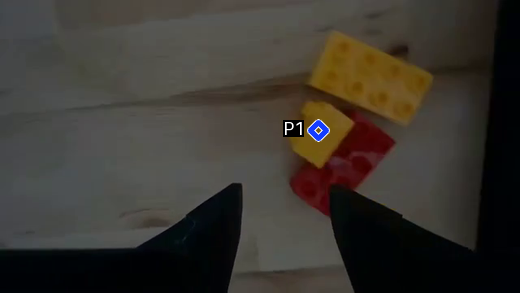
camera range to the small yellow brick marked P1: 15.2 centimetres
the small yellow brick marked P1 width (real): 2.9 centimetres
